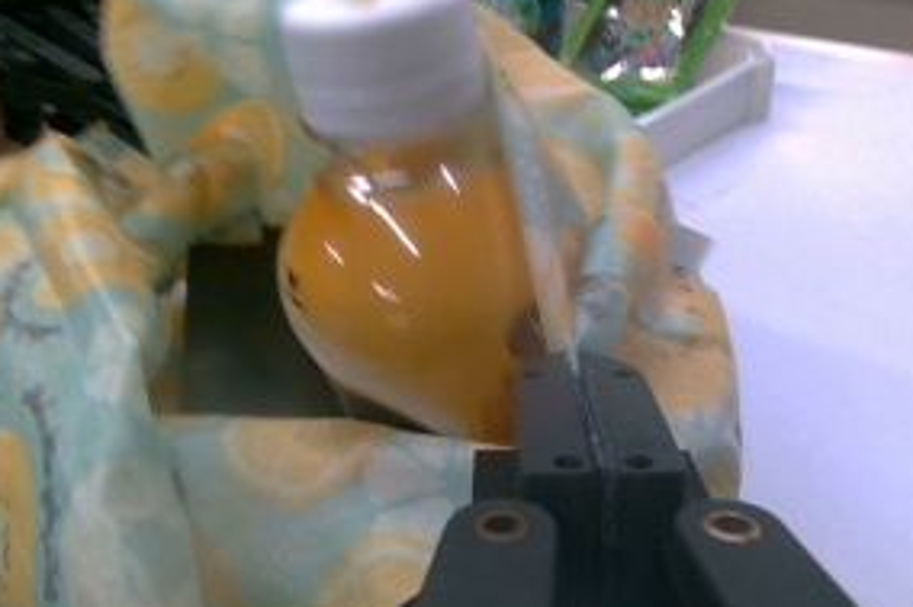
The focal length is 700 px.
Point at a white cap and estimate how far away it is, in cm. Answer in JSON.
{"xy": [380, 40], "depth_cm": 8.2}
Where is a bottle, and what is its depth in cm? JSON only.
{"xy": [403, 264], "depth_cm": 9.5}
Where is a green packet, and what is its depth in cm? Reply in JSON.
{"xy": [644, 30], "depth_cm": 44.2}
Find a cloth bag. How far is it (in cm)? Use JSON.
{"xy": [171, 528], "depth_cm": 10.1}
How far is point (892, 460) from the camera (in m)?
0.230
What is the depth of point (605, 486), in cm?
7.9
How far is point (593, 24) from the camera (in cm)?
46.8
